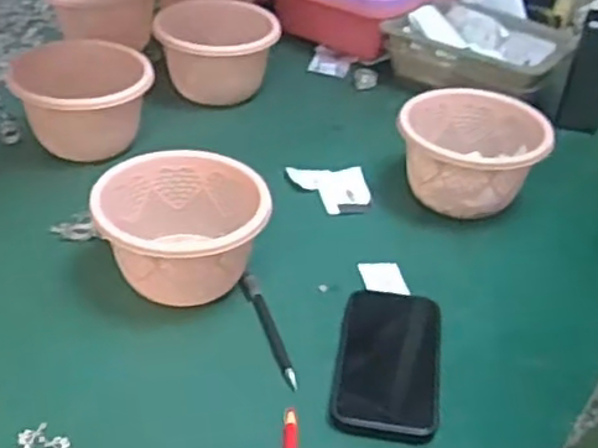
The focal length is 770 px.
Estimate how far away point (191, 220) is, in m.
0.64
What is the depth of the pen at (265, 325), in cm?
66.2
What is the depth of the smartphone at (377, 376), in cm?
63.3
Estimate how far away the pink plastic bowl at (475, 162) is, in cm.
80.5
